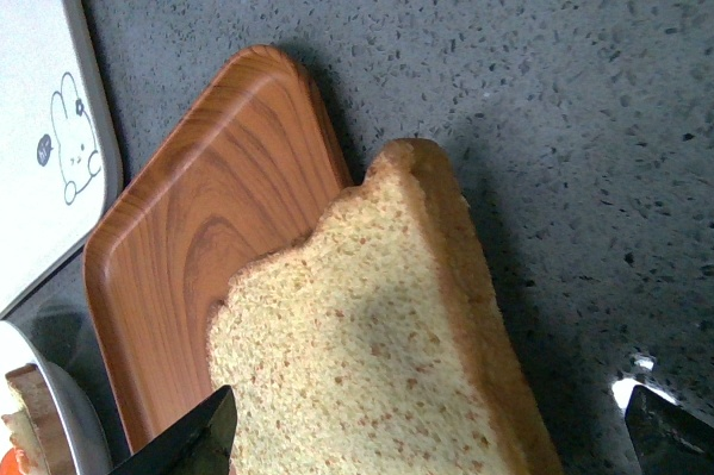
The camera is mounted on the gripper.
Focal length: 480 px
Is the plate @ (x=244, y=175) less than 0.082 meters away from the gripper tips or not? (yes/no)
no

